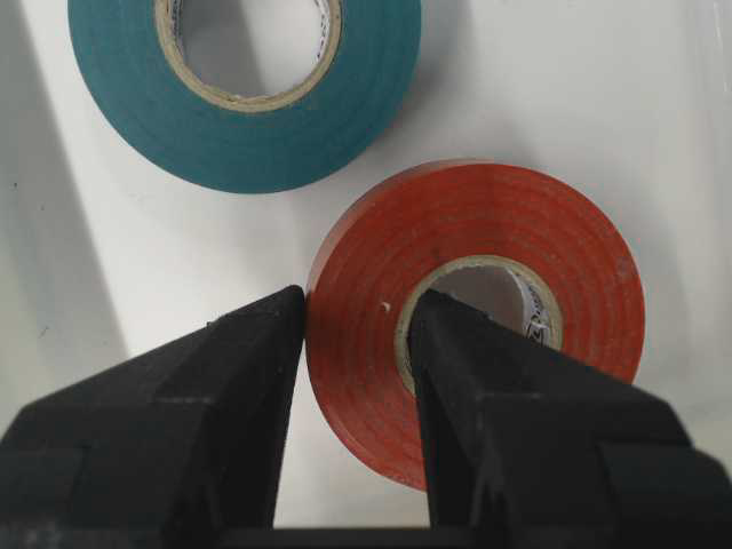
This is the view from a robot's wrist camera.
The red tape at x=526, y=223 sits 15 cm from the camera.
Pixel x=71, y=429 is at a depth of 8 cm.
From the lens, pixel x=30, y=407 is about 9 cm away.
From pixel x=30, y=407 to the red tape at x=526, y=223 it is 10 cm.
